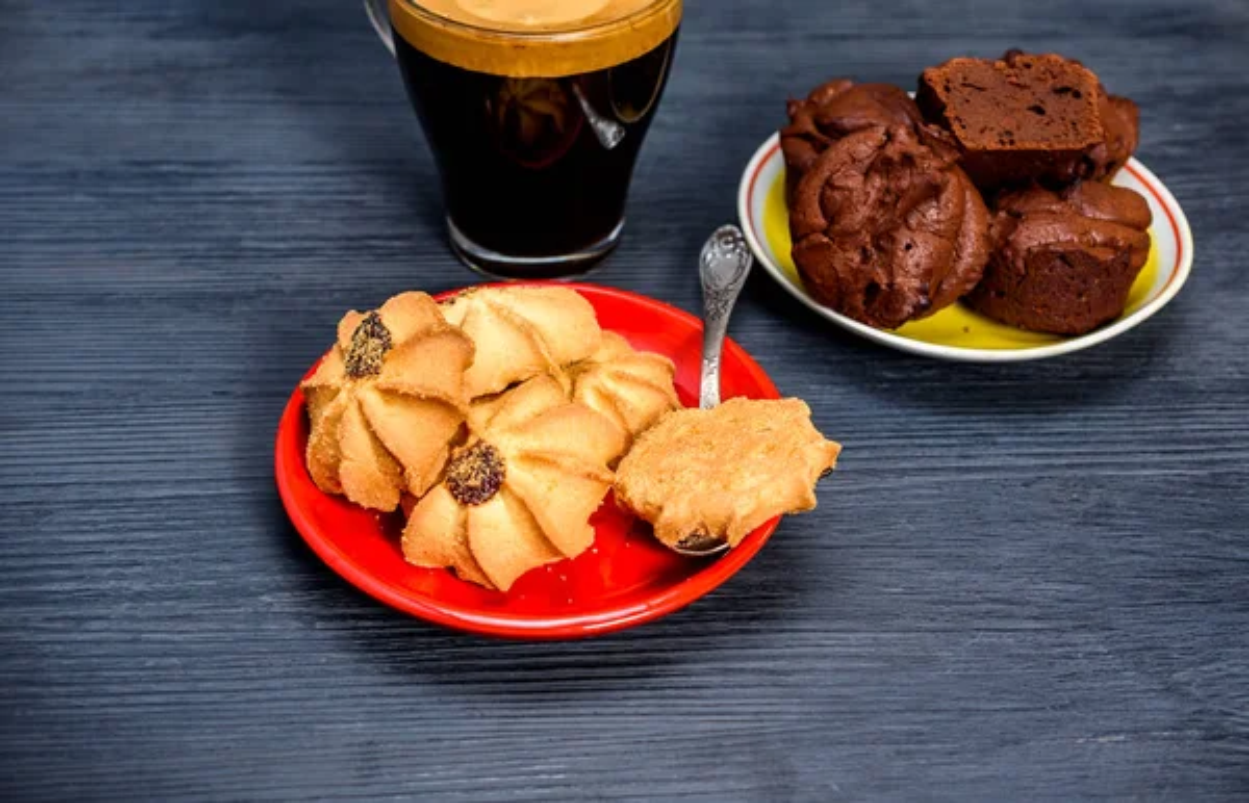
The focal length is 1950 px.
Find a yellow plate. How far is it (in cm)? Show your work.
Location: (958, 319)
Edge pixels: (754, 252), (1179, 290)
Apparent span = sqrt((1179 - 754)**2 + (290 - 252)**2) = 427 px
Actual span ~ 14.8 cm
Depth = focal length * actual span / apparent span = 1950 * 14.8 / 427 = 67.6 cm
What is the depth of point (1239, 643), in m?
0.571
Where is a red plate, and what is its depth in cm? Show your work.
Location: (554, 587)
Edge pixels: (342, 575), (775, 396)
Apparent span = sqrt((775 - 342)**2 + (575 - 396)**2) = 469 px
Actual span ~ 13.5 cm
Depth = focal length * actual span / apparent span = 1950 * 13.5 / 469 = 56.1 cm
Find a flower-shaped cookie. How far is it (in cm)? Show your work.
Location: (725, 471)
Edge pixels: (617, 498), (835, 444)
Apparent span = sqrt((835 - 617)**2 + (498 - 444)**2) = 225 px
Actual span ~ 6.4 cm
Depth = focal length * actual span / apparent span = 1950 * 6.4 / 225 = 55.5 cm
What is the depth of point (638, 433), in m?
0.585
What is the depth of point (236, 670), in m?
0.555
